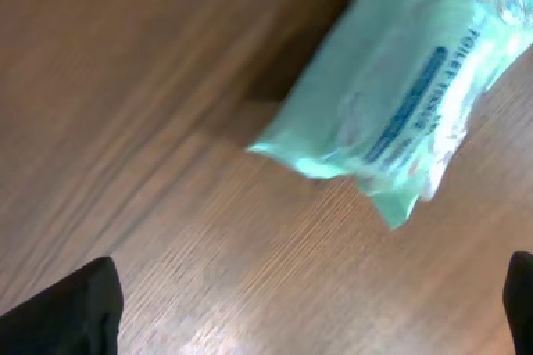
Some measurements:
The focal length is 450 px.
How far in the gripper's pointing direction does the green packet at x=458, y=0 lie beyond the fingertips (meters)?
0.086 meters

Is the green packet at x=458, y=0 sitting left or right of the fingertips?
Right

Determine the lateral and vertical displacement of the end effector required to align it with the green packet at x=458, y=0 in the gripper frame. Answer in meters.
Right 0.049 meters, up 0.041 meters

